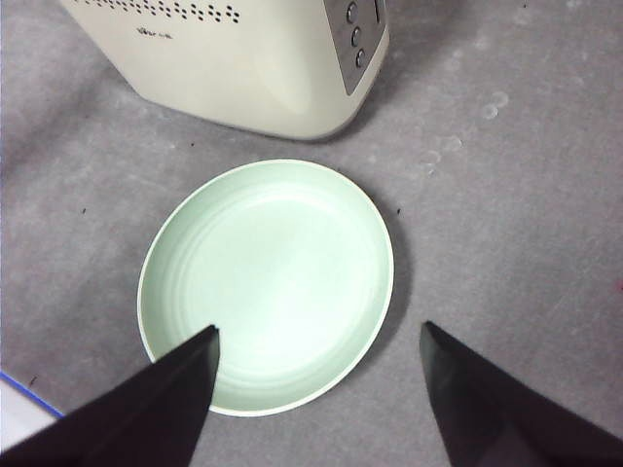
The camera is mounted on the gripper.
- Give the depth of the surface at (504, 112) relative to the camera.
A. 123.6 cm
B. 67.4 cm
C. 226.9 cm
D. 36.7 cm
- D
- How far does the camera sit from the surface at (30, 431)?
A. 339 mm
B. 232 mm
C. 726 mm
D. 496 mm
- A
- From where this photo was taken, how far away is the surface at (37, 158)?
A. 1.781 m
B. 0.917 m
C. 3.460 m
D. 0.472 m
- D
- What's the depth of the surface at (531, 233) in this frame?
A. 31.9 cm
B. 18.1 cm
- A
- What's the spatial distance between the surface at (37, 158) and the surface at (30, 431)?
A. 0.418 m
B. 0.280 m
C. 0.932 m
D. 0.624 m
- B
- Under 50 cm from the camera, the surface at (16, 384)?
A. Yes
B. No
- A
